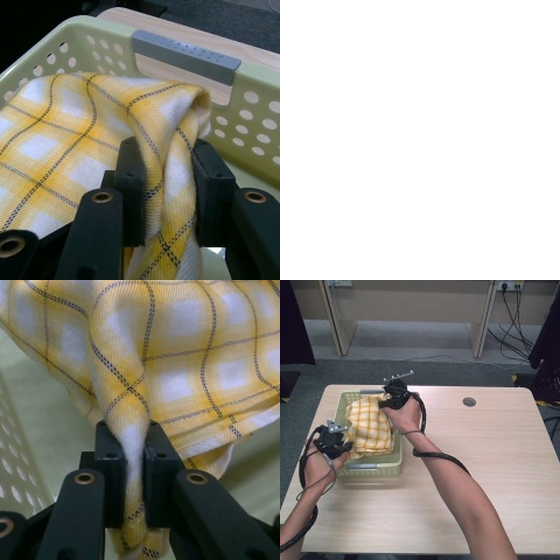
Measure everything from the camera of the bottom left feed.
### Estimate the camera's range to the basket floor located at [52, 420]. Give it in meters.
0.184m

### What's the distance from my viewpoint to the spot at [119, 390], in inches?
3.4in

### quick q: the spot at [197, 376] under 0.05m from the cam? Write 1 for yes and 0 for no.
0

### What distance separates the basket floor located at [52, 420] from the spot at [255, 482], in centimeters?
14.4cm

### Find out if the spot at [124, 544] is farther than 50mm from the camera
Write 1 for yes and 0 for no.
1

